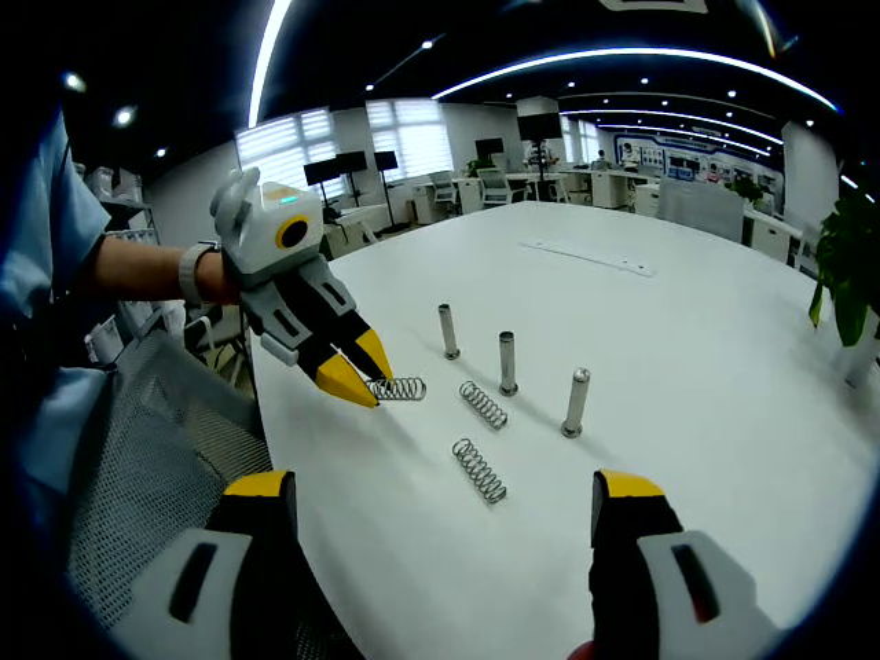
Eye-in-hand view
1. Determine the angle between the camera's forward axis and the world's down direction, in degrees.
approx. 59 degrees
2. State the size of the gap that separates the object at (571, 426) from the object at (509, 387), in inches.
approx. 2.2 inches
